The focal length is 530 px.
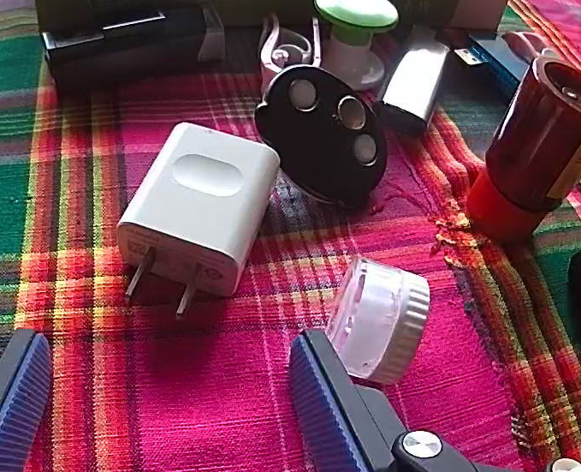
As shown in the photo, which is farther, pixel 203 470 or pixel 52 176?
pixel 52 176

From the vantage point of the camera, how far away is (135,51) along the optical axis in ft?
0.574

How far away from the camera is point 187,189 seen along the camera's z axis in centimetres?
13.3

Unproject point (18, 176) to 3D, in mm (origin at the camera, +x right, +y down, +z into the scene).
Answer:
(-85, -19, 150)

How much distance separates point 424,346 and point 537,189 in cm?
5.9

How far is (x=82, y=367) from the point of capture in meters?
0.118

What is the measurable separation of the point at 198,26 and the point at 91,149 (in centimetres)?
6.3

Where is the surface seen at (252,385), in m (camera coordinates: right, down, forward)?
(-0.008, 0.036, 0.125)

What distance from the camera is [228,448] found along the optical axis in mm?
114

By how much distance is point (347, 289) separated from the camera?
0.401 ft

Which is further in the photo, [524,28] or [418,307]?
[524,28]

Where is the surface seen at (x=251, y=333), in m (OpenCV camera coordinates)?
(-0.010, 0.025, 0.133)

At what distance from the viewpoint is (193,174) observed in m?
0.136

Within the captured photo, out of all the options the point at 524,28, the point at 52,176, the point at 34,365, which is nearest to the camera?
the point at 34,365

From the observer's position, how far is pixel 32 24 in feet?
0.651

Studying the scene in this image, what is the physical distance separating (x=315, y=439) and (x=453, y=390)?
5.0 cm

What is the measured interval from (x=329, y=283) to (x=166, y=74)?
4.05 inches

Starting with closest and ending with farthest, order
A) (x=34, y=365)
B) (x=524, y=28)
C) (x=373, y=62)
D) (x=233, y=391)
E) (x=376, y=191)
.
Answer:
1. (x=34, y=365)
2. (x=233, y=391)
3. (x=376, y=191)
4. (x=373, y=62)
5. (x=524, y=28)

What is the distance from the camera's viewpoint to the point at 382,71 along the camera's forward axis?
211 mm

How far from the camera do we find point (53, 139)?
0.530ft

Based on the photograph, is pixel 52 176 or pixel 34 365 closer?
pixel 34 365

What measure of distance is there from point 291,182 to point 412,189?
0.042 m

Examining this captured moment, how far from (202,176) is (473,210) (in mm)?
93
